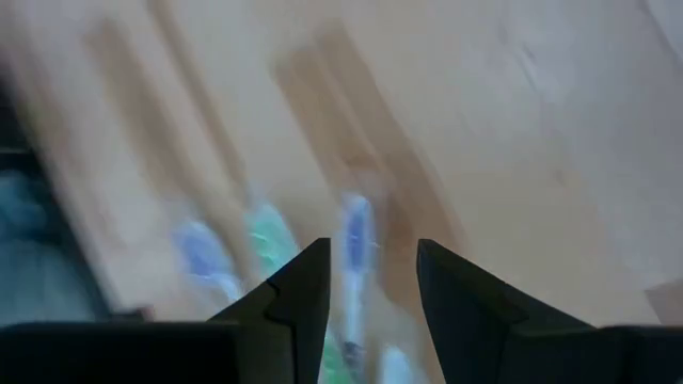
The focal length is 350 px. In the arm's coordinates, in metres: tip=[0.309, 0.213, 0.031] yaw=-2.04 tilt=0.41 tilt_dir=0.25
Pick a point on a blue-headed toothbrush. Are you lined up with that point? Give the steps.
Blue-headed toothbrush: pixel (356, 251)
Spot straight below the gripper: (391, 231)
Error right in the picture ≈ -0.014 m
Error up in the picture ≈ -0.009 m
Picture right, in the arm's axes = (cos(yaw), sin(yaw)) = (cos(-2.04), sin(-2.04)) = (-0.452, -0.892)
Picture up, in the arm's axes = (-sin(yaw), cos(yaw)) = (0.892, -0.452)
Move = error right · picture right + error up · picture up = -0.014 · (-0.452, -0.892) + (-0.009) · (0.892, -0.452) = (-0.002, 0.017) m
Target = tip + move = (0.309, 0.213) + (-0.002, 0.017) = (0.307, 0.230) m
Distance to move = √((-0.002)² + 0.017²) = 0.017 m
Lined up (within 0.02 m)? 0.017 < 0.02, so yes
